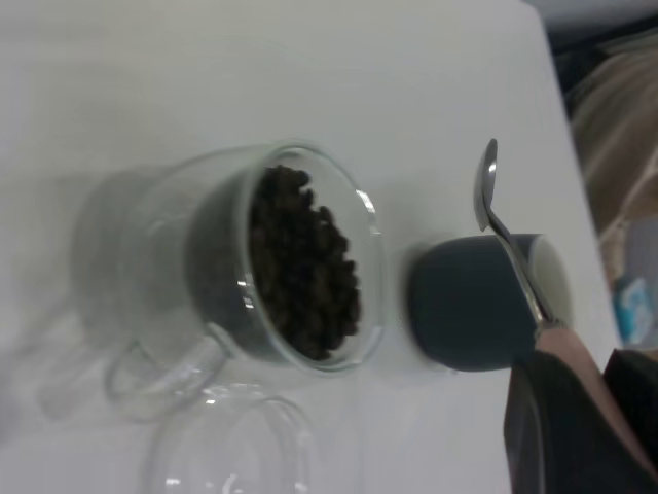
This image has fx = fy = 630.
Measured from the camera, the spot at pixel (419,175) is 19 in away.
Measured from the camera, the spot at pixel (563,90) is 44 in away.
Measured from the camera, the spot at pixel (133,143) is 11 in away.
